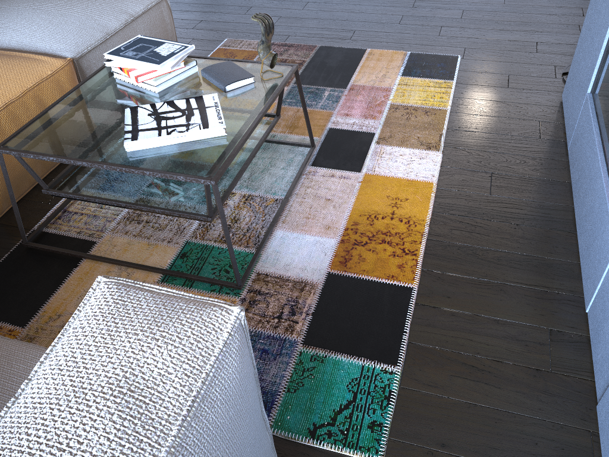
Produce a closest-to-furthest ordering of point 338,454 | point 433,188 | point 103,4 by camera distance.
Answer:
point 338,454
point 433,188
point 103,4

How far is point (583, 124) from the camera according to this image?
1962mm

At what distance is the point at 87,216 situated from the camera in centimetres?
200

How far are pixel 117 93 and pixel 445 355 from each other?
4.64ft

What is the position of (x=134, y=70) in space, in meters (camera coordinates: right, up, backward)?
(-0.60, 0.57, -1.86)

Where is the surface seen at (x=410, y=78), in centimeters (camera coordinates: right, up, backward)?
(55, 79, -272)

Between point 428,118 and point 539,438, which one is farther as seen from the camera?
point 428,118

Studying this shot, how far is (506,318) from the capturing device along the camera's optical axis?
1561 millimetres

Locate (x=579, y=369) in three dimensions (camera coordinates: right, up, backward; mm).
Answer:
(742, -370, -1422)

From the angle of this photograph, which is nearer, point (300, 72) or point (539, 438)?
point (539, 438)

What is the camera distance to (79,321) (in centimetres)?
80

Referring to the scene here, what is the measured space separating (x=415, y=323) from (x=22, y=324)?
120 cm

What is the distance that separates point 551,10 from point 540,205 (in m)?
2.05

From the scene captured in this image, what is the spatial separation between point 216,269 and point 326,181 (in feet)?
1.99

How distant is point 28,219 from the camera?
202 cm

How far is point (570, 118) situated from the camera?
2.23 meters

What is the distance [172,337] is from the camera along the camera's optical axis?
2.46ft

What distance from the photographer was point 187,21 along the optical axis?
353cm

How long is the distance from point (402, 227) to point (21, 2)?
232 centimetres

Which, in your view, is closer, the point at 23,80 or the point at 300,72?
the point at 23,80

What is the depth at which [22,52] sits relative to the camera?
237 centimetres

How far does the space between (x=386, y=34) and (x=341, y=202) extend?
5.42 ft

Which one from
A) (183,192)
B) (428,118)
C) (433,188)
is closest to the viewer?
(183,192)
